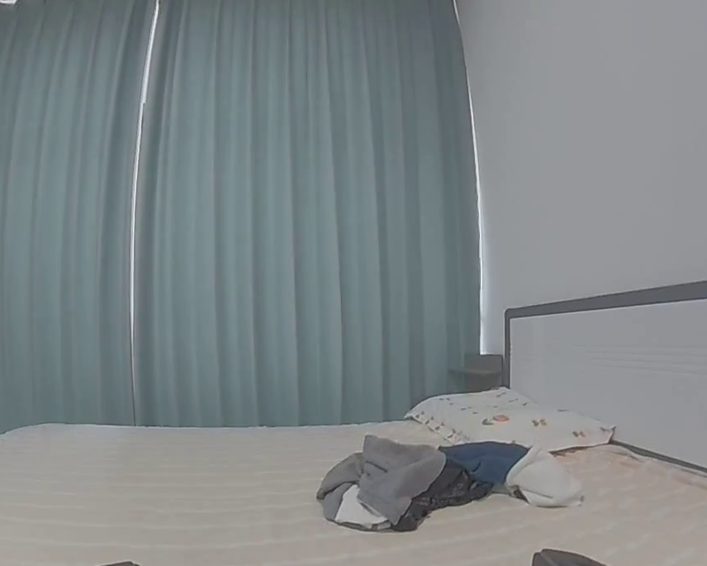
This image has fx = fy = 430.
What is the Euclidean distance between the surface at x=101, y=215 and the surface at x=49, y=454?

About 1.24 m

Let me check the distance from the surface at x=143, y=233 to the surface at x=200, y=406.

About 0.87 m

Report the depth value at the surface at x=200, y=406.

About 1.86 m

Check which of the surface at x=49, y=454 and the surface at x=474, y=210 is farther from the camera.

The surface at x=474, y=210

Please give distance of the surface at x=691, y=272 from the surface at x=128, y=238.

About 2.14 m

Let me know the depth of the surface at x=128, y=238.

About 1.91 m

